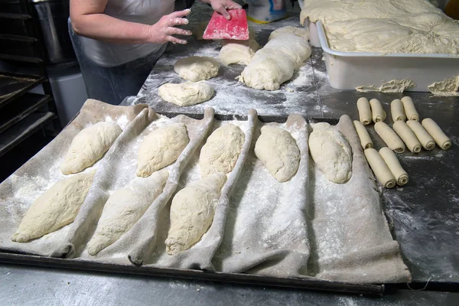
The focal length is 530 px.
> Work out how far the red dough scraper located at <228, 26> is from the raw dough loaf located at <54, 207>. Measure in meters. Round it. Leave out the unit.
0.8
> Depth estimate for the raw dough loaf located at <54, 207>, please. Measure in meters. Round it. Leave out the unit.
1.1
> Please give distance of pixel <80, 191> from the small dough ball located at <186, 92>. Measure in meters. Round it. Leave out the unit.
0.4
> How distant is pixel <89, 187> from the cylindrical dough roll located at <380, 168>? Measure in meters. Round it. Leave out the unit.
0.7
> what is distance between pixel <340, 108> and pixel <363, 193>
Measure in meters. Round it. Leave out the unit.
0.4
